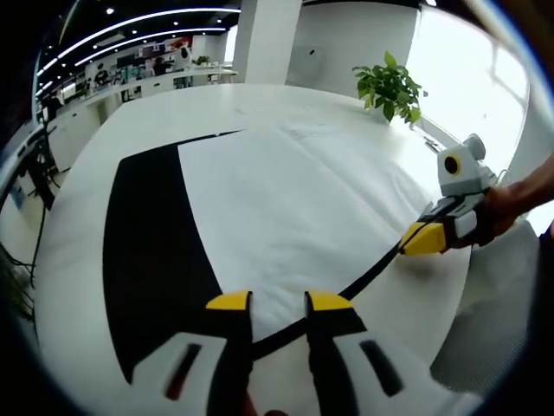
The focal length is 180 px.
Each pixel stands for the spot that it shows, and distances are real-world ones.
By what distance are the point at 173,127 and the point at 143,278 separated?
321 mm

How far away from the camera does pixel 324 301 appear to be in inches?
3.85

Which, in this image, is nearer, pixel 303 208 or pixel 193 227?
pixel 193 227

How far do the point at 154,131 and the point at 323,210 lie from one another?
367 mm

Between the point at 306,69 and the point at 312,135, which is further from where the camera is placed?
the point at 306,69

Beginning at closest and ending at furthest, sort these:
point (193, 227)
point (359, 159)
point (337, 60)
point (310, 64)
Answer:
1. point (193, 227)
2. point (359, 159)
3. point (337, 60)
4. point (310, 64)

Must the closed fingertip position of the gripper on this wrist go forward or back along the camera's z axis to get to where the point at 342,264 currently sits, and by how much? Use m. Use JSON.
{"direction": "forward", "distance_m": 0.033}

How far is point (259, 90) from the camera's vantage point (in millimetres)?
691

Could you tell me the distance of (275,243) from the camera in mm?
156

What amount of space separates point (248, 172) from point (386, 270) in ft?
0.640

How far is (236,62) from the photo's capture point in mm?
2156

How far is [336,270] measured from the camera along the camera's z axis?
14.3cm

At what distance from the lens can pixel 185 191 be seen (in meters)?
0.187

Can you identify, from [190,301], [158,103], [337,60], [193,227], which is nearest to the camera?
[190,301]

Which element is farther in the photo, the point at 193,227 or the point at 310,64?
the point at 310,64

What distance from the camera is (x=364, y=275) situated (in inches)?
5.80

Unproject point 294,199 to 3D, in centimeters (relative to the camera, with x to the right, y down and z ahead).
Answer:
(1.7, -0.9, 19.7)

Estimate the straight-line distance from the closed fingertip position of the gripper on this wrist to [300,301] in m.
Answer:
0.018

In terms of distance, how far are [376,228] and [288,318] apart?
0.135m

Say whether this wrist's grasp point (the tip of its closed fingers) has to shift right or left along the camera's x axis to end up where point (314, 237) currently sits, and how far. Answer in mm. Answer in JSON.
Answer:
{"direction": "right", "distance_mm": 29}

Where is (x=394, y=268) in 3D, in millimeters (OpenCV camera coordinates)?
(121, 63, 157)

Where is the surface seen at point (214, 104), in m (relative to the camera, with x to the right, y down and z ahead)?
(-0.193, -0.309, 0.456)

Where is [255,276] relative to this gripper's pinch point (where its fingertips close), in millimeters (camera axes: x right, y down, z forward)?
(-21, -7, 17)

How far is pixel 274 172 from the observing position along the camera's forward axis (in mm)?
227

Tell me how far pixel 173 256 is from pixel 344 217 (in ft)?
0.562

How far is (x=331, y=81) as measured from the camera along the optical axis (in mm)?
2355

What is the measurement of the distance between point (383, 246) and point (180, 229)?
20.2 centimetres
